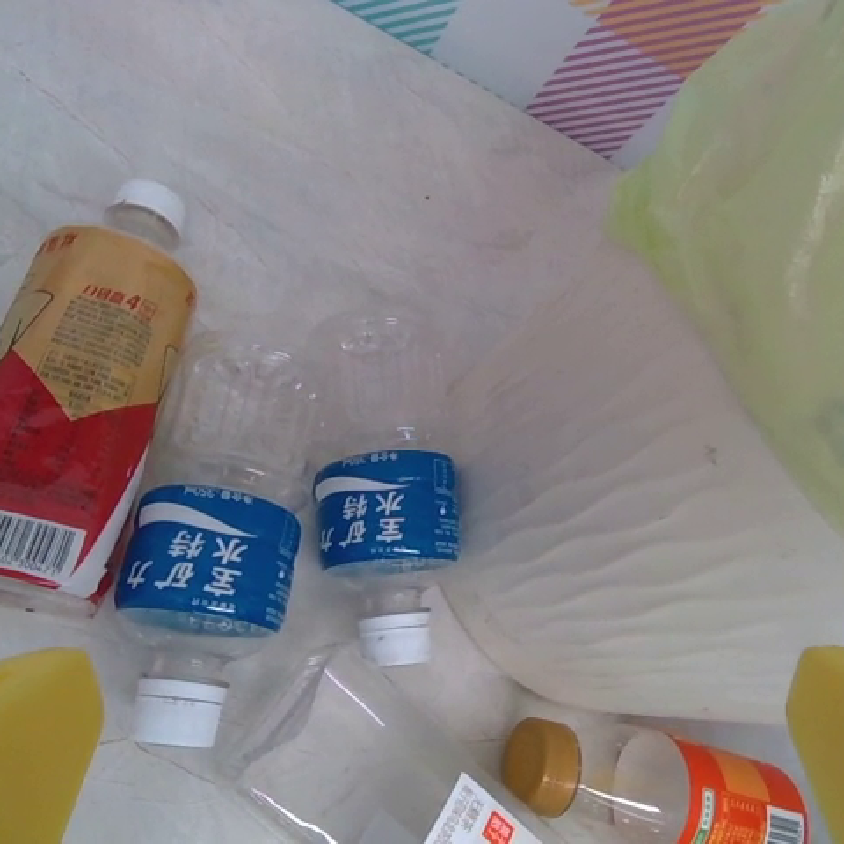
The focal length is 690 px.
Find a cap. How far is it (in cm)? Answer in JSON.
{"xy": [540, 751], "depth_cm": 30.7}
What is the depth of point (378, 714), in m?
0.32
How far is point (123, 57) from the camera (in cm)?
37.5
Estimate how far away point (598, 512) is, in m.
0.25
